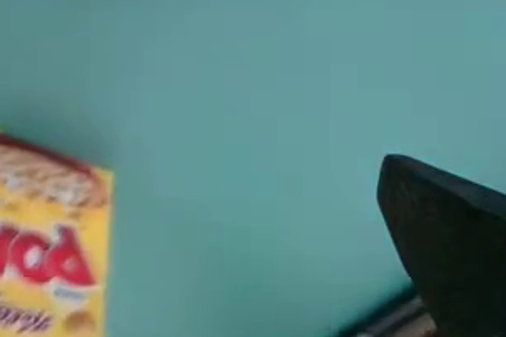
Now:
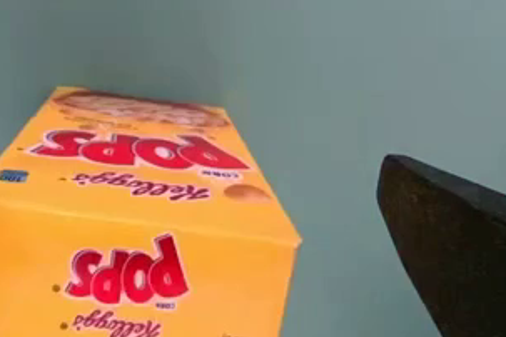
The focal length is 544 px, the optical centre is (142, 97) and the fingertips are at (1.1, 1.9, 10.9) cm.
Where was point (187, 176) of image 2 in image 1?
[42, 296]
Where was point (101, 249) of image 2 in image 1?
out of view
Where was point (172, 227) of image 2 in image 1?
out of view
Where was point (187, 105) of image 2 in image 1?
[80, 166]
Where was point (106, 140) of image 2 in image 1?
out of view
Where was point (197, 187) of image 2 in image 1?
[45, 314]
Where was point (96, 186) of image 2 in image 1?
out of view
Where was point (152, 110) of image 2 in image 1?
[45, 176]
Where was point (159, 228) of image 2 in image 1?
out of view
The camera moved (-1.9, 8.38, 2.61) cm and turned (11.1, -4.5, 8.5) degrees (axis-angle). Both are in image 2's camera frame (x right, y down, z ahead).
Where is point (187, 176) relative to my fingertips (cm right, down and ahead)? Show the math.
Same point in image 1: (42, 296)
Lens distortion: small
With the camera's turn undone = (42, 296) rotated by (-11.1, 4.5, -8.5) degrees = (119, 434)
Parallax in y = 434 - 176 = 258 px
Pixels from centre = 434 - 97 = 337 px
Depth = (focal length · move down - pixels from centre · move ahead) / parallax = (544 · 8.38 - 337 · 2.61) / 258 = (4558.72 - 879.57) / 258 = 3679.15 / 258 = 14.3 cm
Right of the camera = (x - centre x) · depth / focal length = (187 - 142) · 14.3 / 544 = 1.2 cm
Down from the camera = (y - centre y) · depth / focal length = (176 - 97) · 14.3 / 544 = 2.1 cm
Offset = (right, down, depth) - fingertips = (1.2, 2.1, 14.3) - (1.1, 1.9, 10.9) = (0.1, 0.2, 3.4) cm
Would the fingertips close on that exact spot? no
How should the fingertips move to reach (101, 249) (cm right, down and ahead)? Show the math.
Same point in image 1: out of view, so can't triangulate
Estimated depth ≈ 10.7 cm
Right of the camera = (x - centre x) · depth / focal length = (101 - 142) · 10.7 / 544 = -0.8 cm
Down from the camera = (y - centre y) · depth / focal length = (249 - 97) · 10.7 / 544 = 3.0 cm
Offset = (right, down, depth) - fingertips = (-0.8, 3.0, 10.7) - (1.1, 1.9, 10.9) = (-1.9, 1.1, -0.2) cm
Would the fingertips close on that exact spot? maybe
